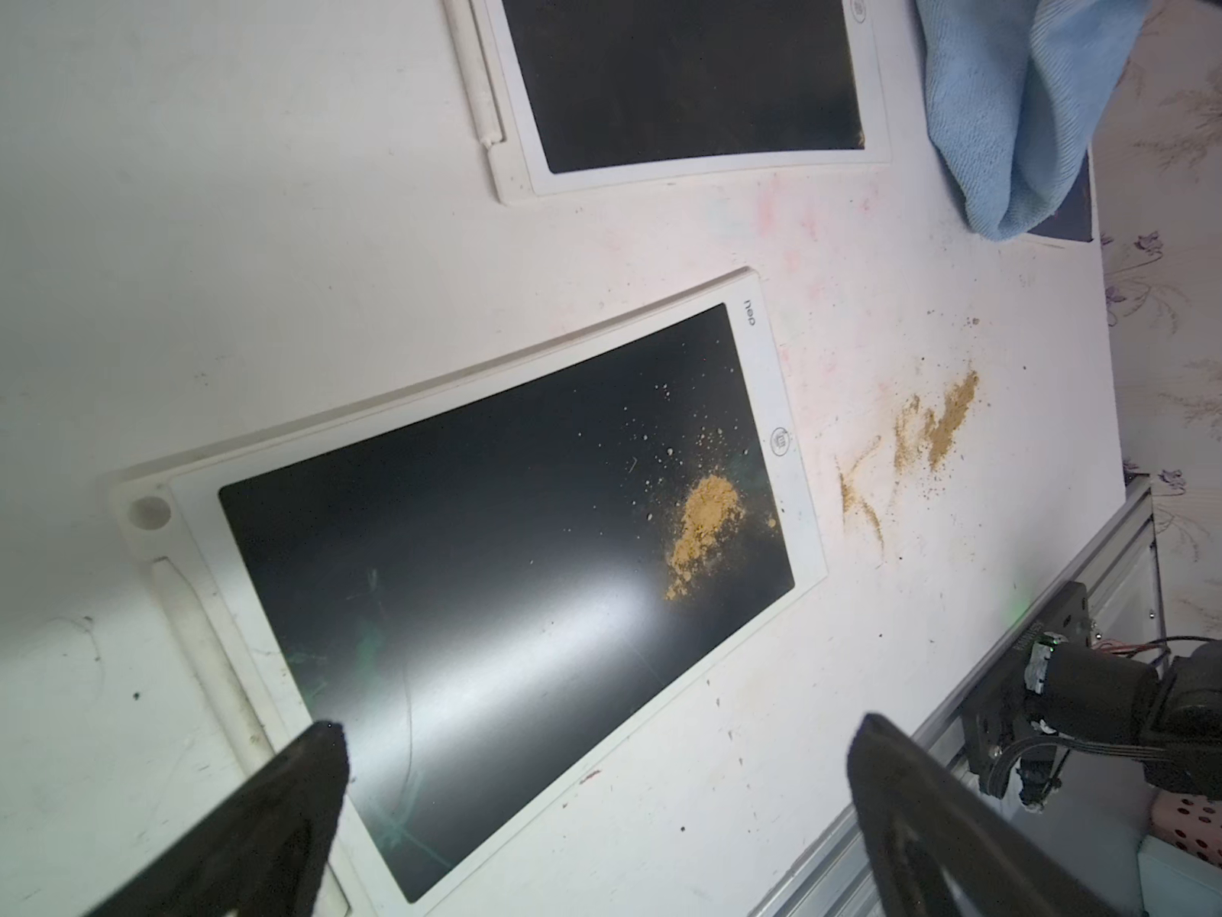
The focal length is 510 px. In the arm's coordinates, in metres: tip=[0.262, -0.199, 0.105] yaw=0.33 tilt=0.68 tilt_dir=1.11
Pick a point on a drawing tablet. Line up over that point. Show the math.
Drawing tablet: pixel (495, 596)
Where the gripper would land: (459, 603)
Offset right in the image: about 0.013 m
Offset up in the image: about 0.001 m
Image right, in the arm's axes = (cos(yaw), sin(yaw)) = (cos(0.33), sin(0.33)) = (0.946, 0.324)
Image up, in the arm's axes = (-sin(yaw), cos(yaw)) = (-0.324, 0.946)
Move = offset right * image right + offset up * image up = 0.013 * (0.946, 0.324) + 0.001 * (-0.324, 0.946) = (0.012, 0.005) m
New position = tip + move = (0.262, -0.199) + (0.012, 0.005) = (0.274, -0.194) m
Length of the move = sqrt(0.012^2 + 0.005^2) = 0.013 m
Lined up already (within 0.02 m)? 0.013 < 0.02, so yes
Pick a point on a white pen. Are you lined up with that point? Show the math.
White pen: pixel (202, 636)
Where the gripper would land: (459, 603)
Offset right in the image: about -0.073 m
Offset up in the image: about 0.003 m
Image right, in the arm's axes = (cos(yaw), sin(yaw)) = (cos(0.33), sin(0.33)) = (0.946, 0.324)
Image up, in the arm's axes = (-sin(yaw), cos(yaw)) = (-0.324, 0.946)
Move = offset right * image right + offset up * image up = -0.073 * (0.946, 0.324) + 0.003 * (-0.324, 0.946) = (-0.070, -0.021) m
New position = tip + move = (0.262, -0.199) + (-0.070, -0.021) = (0.192, -0.220) m
Length of the move = sqrt((-0.070)^2 + (-0.021)^2) = 0.073 m
Lined up (within 0.02 m)? 0.073 >= 0.02, so no
